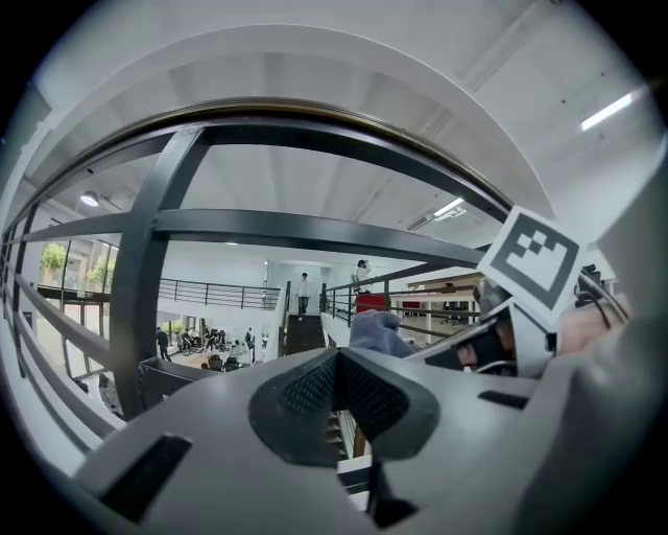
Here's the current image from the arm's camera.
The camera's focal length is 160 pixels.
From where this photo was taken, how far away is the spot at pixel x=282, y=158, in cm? 310.1
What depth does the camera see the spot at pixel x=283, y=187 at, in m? 4.154
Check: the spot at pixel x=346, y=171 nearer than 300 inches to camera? yes
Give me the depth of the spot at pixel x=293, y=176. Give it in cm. 370.7
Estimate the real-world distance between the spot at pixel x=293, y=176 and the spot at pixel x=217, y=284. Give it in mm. 4910
